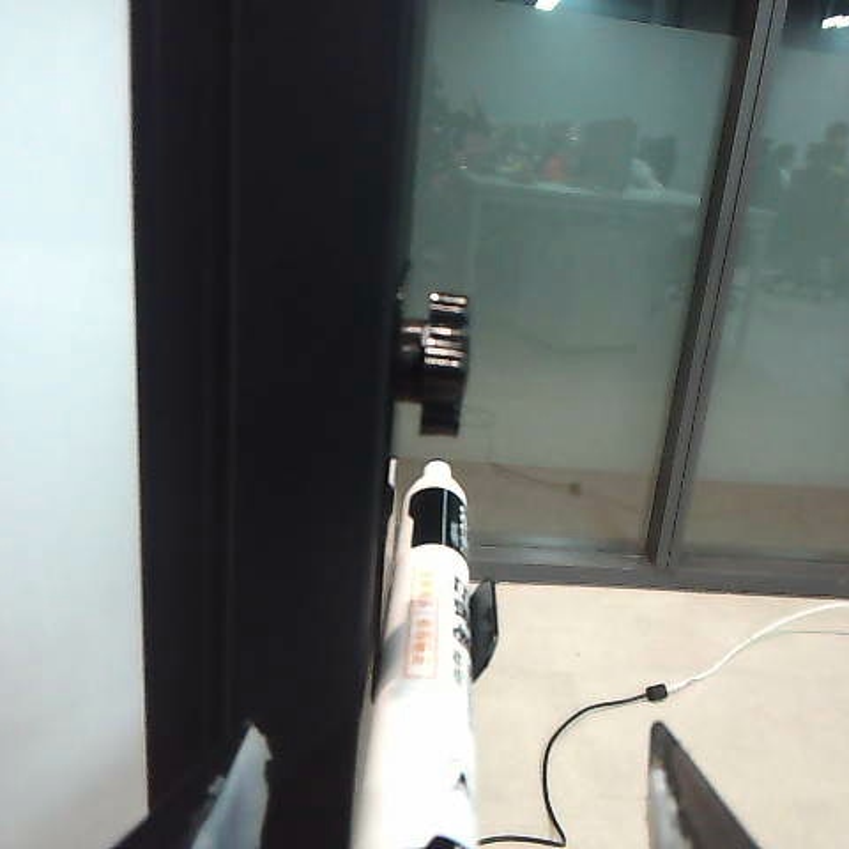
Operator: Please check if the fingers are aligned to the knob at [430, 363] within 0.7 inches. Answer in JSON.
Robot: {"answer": false}
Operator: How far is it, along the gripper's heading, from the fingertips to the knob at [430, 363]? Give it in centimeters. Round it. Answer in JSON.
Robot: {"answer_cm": 4}
